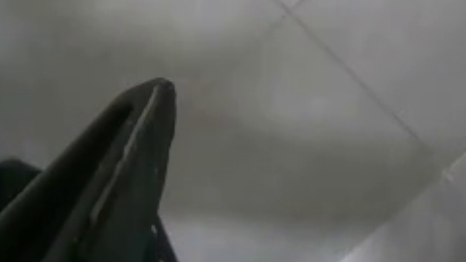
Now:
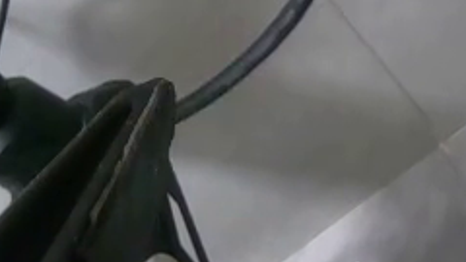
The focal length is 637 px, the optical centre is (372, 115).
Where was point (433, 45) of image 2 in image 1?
[427, 78]
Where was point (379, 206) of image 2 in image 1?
[386, 240]
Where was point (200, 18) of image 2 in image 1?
[191, 71]
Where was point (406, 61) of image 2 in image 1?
[401, 95]
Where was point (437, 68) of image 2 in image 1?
[433, 100]
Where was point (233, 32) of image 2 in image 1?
[225, 82]
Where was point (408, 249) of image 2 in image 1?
out of view
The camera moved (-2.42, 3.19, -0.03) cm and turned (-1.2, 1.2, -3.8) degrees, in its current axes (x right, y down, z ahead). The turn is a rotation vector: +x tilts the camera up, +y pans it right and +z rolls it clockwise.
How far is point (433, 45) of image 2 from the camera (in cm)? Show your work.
In image 1: (427, 78)
Lens distortion: small
With the camera's turn undone = (427, 78) rotated by (1.2, -1.2, 3.8) degrees = (416, 68)
Shift in y = 68 − 45 = 23 px
Pixels from centre = 68 − 115 = -47 px
Depth = (focal length × move down − pixels from centre × move ahead) / shift = (637 × 3.19 − (-47) × (-0.03)) / 23 = (2032.03 − 1.41) / 23 = 2030.62 / 23 = 88.3 cm
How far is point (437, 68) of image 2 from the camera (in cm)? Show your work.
In image 1: (433, 100)
Lens distortion: small
With the camera's turn undone = (433, 100) rotated by (1.2, -1.2, 3.8) degrees = (421, 90)
Shift in y = 90 − 68 = 22 px
Pixels from centre = 90 − 115 = -25 px
Depth = (focal length × move down − pixels from centre × move ahead) / shift = (637 × 3.19 − (-25) × (-0.03)) / 22 = (2032.03 − 0.75) / 22 = 2031.28 / 22 = 92.3 cm
